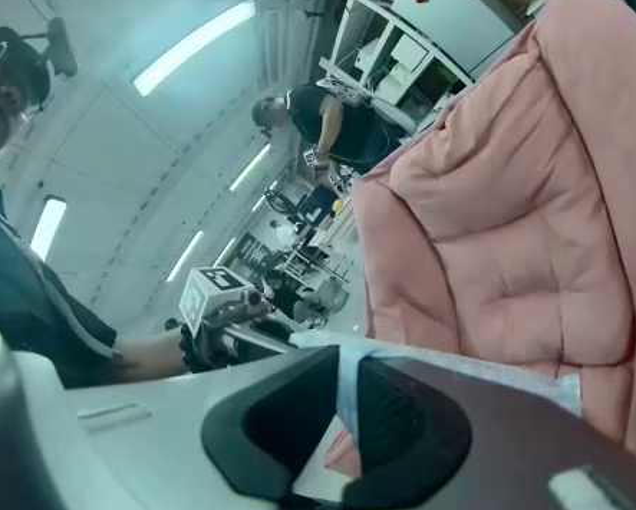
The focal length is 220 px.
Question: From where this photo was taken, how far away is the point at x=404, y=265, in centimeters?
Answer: Around 47.8 cm.

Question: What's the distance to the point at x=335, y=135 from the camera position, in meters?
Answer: That's 1.220 m.

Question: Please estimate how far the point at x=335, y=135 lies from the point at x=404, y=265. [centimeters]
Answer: Looks like 106.9 cm.

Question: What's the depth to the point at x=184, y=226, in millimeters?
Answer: Approximately 4107 mm.

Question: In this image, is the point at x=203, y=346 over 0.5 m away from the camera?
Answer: no

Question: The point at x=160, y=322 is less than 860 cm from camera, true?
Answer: yes

